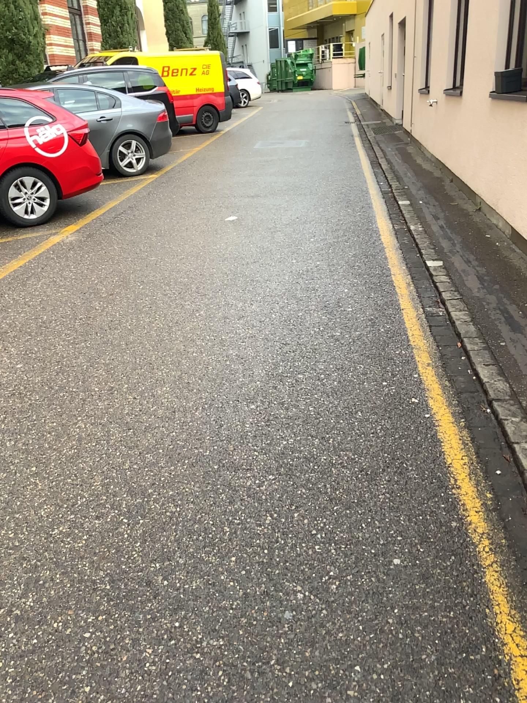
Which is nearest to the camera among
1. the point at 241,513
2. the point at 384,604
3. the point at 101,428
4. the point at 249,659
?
the point at 249,659

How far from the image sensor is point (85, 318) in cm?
393

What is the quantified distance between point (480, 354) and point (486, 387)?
12.9 inches

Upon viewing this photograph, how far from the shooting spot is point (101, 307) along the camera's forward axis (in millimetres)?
4102

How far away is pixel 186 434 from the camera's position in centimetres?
266

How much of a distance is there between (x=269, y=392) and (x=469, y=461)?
40.4 inches

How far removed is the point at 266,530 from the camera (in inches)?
82.4

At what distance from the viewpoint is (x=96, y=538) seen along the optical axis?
2.08 metres

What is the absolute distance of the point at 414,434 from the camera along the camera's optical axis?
2.60 metres

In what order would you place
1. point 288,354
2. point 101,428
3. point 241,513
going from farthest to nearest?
point 288,354 → point 101,428 → point 241,513

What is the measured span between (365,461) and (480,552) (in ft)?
1.99

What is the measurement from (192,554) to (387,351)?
179 cm

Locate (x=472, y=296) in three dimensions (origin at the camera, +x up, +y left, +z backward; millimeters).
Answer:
(317, -1411, -3926)

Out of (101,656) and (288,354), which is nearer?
(101,656)

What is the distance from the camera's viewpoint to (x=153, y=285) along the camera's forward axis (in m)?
4.47

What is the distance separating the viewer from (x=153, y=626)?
1740 millimetres

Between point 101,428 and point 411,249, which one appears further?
point 411,249

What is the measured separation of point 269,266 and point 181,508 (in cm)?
290

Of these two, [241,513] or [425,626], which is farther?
[241,513]

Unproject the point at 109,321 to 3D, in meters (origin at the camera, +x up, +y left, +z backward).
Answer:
(0.15, 1.01, -3.88)

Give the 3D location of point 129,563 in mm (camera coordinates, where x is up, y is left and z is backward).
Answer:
(-738, 449, -1967)

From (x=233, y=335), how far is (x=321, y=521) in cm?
171

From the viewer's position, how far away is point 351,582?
1.86 meters
